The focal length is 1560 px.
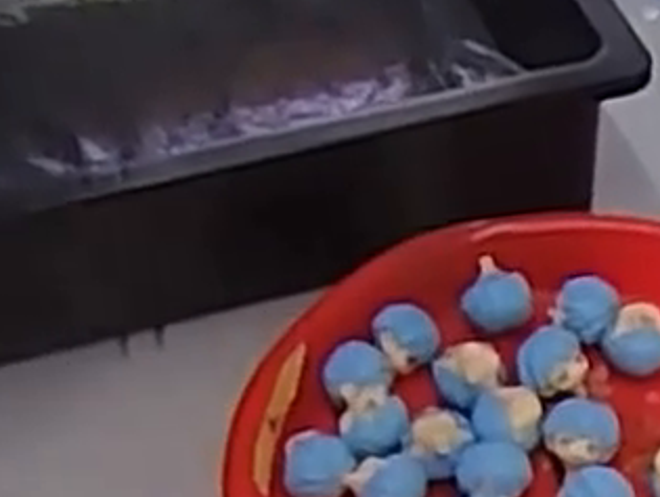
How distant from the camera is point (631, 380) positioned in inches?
24.18

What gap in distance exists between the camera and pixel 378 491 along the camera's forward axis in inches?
22.51

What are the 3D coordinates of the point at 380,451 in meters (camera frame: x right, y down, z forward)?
(0.019, 0.076, 0.581)

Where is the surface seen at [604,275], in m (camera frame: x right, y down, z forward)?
(0.113, 0.011, 0.642)

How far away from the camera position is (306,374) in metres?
0.61

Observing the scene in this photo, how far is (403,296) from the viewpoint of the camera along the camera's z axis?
0.64 metres

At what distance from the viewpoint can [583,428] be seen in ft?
1.91

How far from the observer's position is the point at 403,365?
0.63 metres

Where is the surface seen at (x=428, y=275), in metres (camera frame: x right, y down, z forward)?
(0.040, 0.011, 0.644)

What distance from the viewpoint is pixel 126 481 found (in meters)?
0.61

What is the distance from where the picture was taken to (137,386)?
0.64m

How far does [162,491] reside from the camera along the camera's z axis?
0.61 metres

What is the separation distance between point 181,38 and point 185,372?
0.21m
